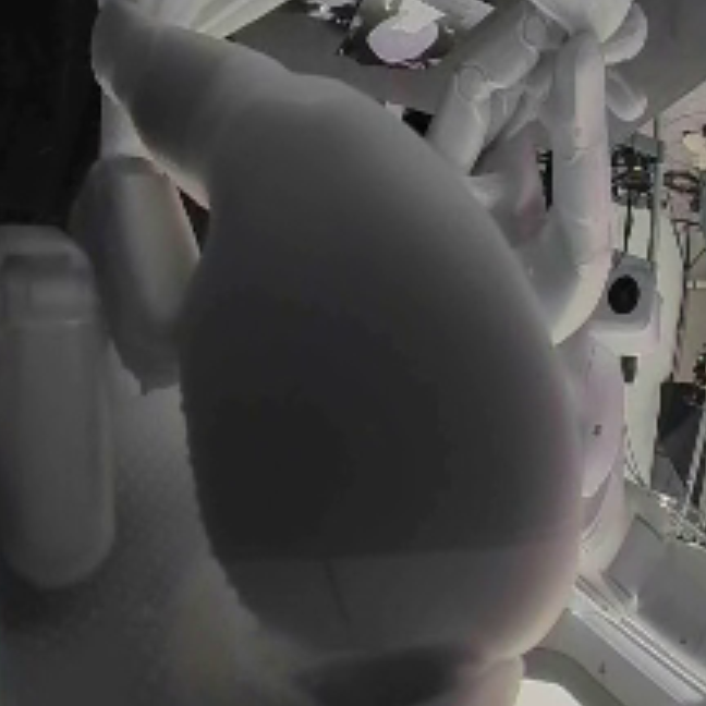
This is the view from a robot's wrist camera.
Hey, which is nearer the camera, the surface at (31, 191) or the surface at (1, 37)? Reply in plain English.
The surface at (1, 37) is closest.
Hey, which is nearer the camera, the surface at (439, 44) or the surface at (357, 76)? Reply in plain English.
The surface at (439, 44) is closest.
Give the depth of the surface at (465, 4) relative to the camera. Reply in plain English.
I'd say 40.4cm.
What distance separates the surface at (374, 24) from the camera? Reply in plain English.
44.1cm, roughly.
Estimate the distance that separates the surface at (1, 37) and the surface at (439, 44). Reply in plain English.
approx 58.2cm
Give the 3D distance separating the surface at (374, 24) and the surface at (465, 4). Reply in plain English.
Close to 10.5cm.
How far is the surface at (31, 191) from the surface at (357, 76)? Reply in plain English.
It comes to 54.2cm.
